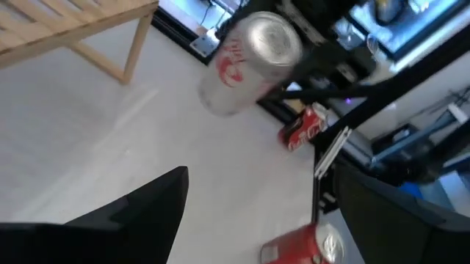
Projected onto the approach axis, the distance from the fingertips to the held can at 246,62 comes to 0.114m.
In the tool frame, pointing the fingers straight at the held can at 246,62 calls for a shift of 0.003m to the left and 0.044m up.
